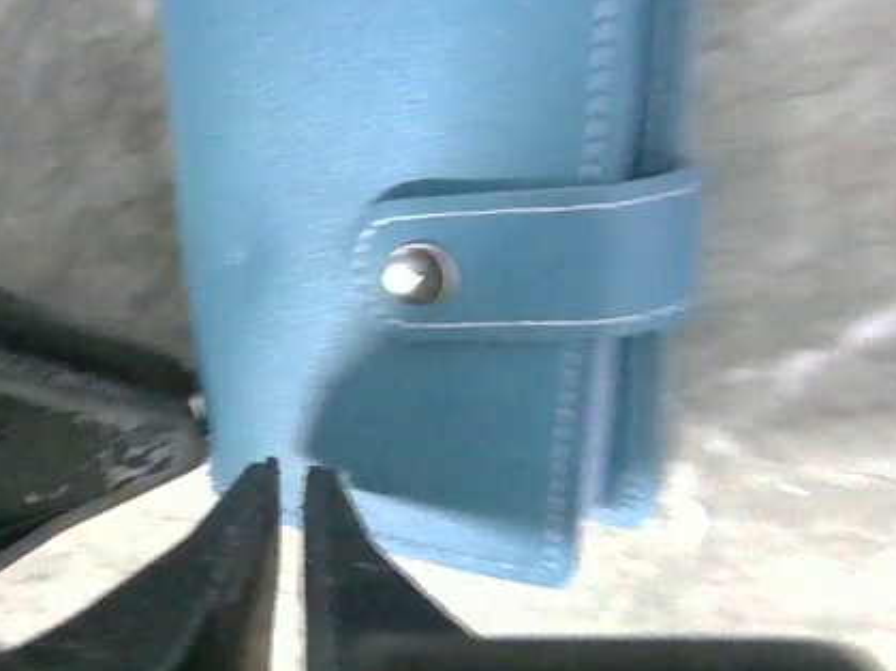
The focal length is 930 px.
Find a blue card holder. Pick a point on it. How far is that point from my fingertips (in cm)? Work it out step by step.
Where the fingertips would meet: pixel (288, 484), depth ≈ 14.9 cm
Blue card holder: pixel (424, 13), depth ≈ 12.2 cm
Ahead = object depth - fingertip depth = 12.2 - 14.9 = -2.7 cm
Right of the fingertips ≈ 1.9 cm
Down from the fingertips ≈ -6.5 cm
Distance = √(ahead² + right² + down²) = √((-2.7)² + 1.9² + (-6.5)²) = 7.3 cm
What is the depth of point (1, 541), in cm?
16.0
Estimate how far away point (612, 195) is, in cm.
12.1
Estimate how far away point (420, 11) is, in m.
0.122
